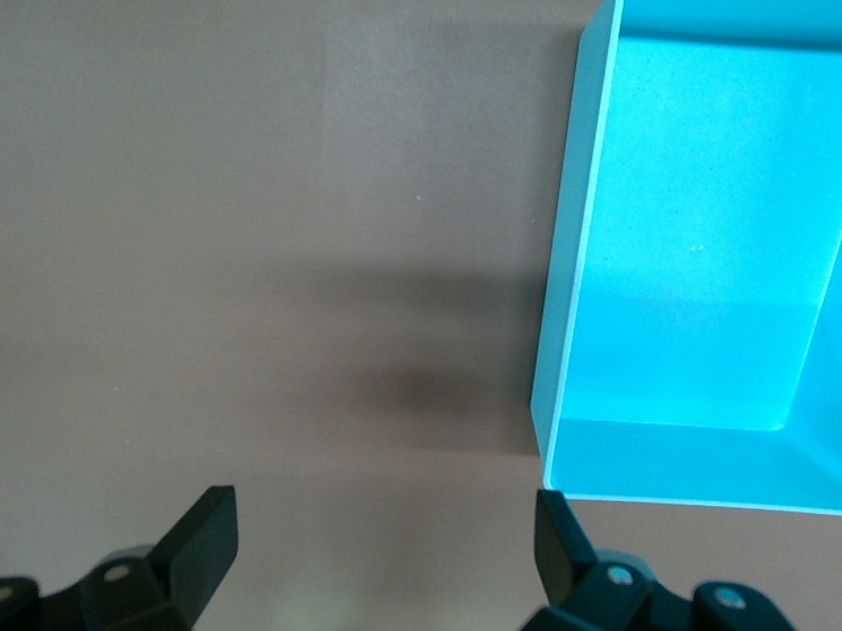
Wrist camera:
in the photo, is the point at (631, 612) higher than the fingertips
No.
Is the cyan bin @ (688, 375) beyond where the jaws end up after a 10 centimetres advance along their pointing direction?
yes
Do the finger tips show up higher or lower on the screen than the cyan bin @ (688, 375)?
The finger tips are lower in the camera image.
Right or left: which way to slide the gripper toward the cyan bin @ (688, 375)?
My answer: right.
